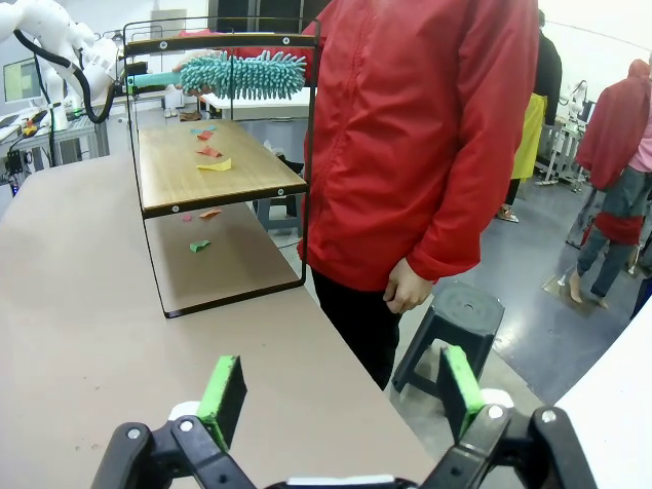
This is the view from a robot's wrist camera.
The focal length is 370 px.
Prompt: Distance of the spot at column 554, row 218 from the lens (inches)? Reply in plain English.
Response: It's about 107.3 inches away.

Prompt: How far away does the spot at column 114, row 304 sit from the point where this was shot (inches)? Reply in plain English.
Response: 19.6 inches or so.

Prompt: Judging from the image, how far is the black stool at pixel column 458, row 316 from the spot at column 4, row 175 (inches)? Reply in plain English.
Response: Roughly 89.3 inches.

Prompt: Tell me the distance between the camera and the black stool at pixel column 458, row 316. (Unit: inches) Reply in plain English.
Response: The camera is 46.5 inches from the black stool at pixel column 458, row 316.

